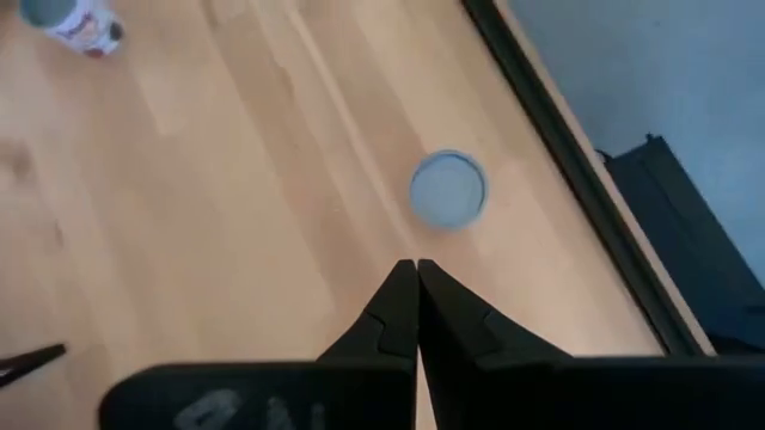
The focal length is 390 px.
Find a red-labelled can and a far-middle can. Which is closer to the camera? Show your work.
Red-labelled can: pixel (73, 22), depth ≈ 37.0 cm
Far-middle can: pixel (448, 189), depth ≈ 31.1 cm
Compare the depths: 31.1 < 37.0
Closer: far-middle can
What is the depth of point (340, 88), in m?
0.385
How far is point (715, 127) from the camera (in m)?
1.131
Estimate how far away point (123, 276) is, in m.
0.393
